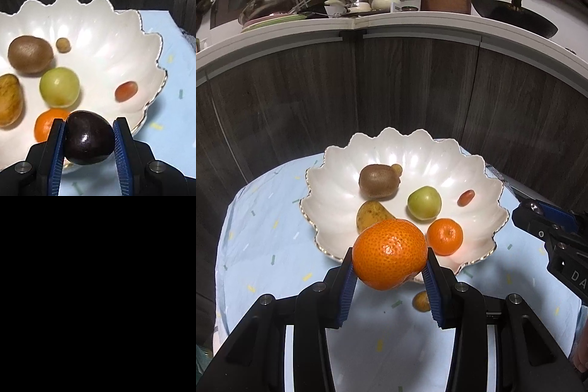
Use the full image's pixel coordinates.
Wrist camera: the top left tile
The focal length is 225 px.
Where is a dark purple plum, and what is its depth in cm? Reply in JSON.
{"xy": [88, 138], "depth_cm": 10.2}
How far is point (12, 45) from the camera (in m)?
0.293
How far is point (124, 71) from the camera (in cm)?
28.9
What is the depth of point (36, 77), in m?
0.310
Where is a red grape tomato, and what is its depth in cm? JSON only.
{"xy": [126, 91], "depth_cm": 25.0}
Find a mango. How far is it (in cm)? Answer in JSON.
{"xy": [5, 104], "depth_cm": 23.6}
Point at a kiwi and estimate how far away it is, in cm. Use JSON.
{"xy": [30, 55], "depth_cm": 28.7}
